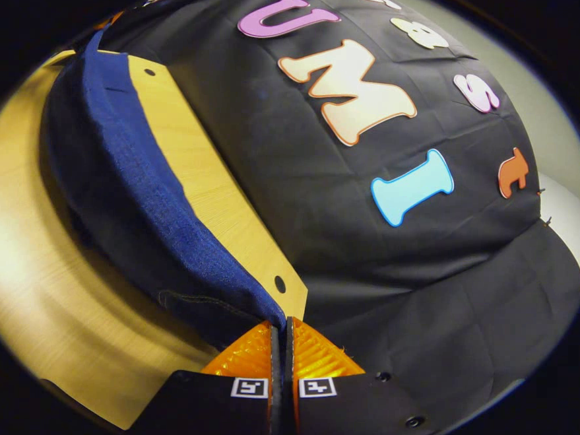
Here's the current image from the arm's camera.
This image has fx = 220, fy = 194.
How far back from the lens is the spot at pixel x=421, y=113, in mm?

approximately 472 mm

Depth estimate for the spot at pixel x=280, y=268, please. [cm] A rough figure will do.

approximately 63 cm

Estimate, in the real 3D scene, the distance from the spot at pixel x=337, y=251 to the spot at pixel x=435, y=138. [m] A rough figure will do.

approximately 0.54 m

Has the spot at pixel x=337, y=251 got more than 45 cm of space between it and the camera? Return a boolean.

true

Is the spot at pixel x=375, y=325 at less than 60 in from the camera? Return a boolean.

true

